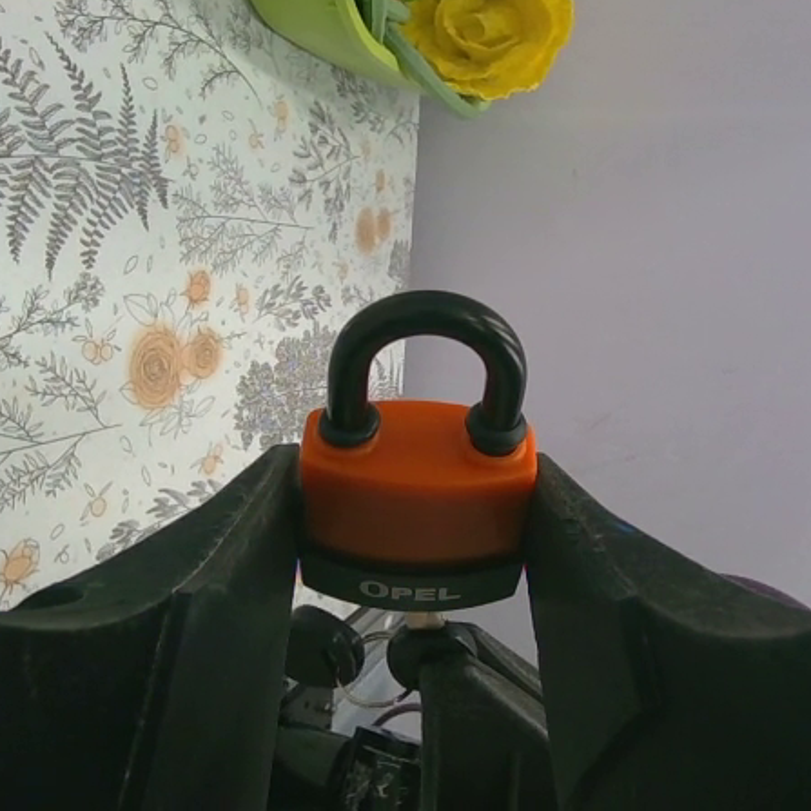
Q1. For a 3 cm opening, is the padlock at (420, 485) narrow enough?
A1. no

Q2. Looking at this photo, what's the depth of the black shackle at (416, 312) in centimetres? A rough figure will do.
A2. 11 cm

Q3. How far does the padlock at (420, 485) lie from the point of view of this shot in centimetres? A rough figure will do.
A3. 12 cm

